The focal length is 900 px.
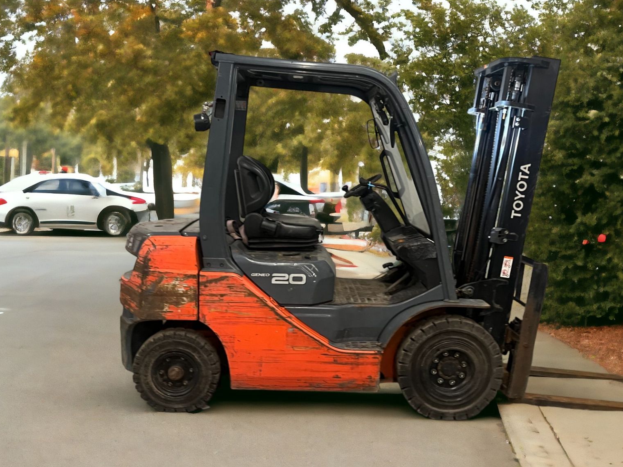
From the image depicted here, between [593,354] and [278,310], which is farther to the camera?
[593,354]

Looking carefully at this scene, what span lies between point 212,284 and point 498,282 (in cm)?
218

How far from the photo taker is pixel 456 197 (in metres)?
20.1

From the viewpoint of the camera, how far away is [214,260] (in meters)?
6.60

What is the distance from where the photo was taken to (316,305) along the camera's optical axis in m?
6.68

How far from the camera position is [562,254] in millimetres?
10310

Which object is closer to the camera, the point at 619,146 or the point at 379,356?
the point at 379,356

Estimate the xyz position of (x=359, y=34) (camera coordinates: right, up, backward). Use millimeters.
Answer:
(1214, 4978, -22608)

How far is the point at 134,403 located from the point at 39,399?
787 millimetres

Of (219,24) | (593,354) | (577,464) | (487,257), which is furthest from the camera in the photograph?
(219,24)

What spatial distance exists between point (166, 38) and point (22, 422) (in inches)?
698

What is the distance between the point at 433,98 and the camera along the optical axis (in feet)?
60.5

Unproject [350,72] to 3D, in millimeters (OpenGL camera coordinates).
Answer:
(280, 1171, -6542)

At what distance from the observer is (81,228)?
2748 cm

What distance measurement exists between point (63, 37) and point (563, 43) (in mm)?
16541

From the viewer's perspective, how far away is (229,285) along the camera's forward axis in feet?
21.5

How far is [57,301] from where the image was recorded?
13.1 metres

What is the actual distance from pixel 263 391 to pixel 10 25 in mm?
20116

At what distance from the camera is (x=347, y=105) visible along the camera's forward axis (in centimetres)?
2436

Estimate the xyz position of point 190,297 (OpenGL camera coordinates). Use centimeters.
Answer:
(-88, -47, -657)

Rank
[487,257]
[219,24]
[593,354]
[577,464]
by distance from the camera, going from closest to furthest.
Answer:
[577,464], [487,257], [593,354], [219,24]

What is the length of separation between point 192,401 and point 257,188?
5.49 feet
